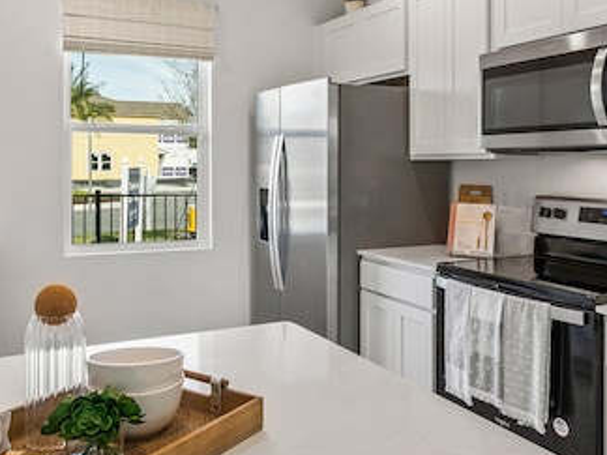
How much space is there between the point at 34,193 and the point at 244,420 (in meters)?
2.87

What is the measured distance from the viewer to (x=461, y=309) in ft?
8.22

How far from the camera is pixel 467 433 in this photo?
1000 mm

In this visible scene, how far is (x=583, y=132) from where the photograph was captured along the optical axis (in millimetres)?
2356

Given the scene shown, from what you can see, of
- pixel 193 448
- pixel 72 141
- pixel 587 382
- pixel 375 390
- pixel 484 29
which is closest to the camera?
pixel 193 448

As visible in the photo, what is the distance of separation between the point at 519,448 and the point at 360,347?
231cm

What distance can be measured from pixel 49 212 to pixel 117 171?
475mm

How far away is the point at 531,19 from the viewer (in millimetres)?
2611

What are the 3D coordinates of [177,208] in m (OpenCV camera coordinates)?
(-0.79, -0.12, 3.89)

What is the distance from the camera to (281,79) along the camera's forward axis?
400cm

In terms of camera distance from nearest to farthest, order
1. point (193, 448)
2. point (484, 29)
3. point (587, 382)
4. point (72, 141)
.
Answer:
point (193, 448) < point (587, 382) < point (484, 29) < point (72, 141)

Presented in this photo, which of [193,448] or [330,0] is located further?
[330,0]

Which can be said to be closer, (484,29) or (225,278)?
(484,29)

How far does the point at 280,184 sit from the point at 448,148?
3.06 ft

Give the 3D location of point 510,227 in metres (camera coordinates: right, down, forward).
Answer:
(1.02, 0.00, 3.15)

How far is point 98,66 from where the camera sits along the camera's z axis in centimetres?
361

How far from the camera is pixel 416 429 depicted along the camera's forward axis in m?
1.01

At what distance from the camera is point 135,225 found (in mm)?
3803

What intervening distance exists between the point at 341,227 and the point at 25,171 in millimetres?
1762

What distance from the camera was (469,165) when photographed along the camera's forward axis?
3356 mm

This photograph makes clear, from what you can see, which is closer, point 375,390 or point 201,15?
point 375,390

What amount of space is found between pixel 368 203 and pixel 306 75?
4.24 feet

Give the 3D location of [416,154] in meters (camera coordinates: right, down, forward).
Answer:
(0.58, -0.38, 3.25)
